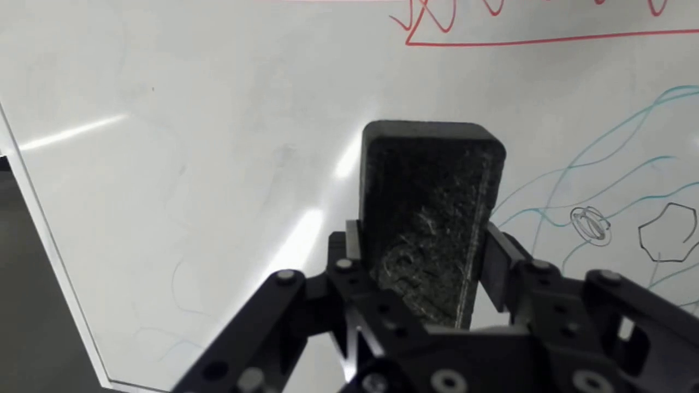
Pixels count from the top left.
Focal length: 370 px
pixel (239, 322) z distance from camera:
97 mm
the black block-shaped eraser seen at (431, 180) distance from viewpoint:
138 mm
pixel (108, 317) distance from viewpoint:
495 mm
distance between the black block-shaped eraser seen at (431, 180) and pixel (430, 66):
175 mm
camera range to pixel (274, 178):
354 mm
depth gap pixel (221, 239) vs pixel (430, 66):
117 mm
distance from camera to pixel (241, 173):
360 mm
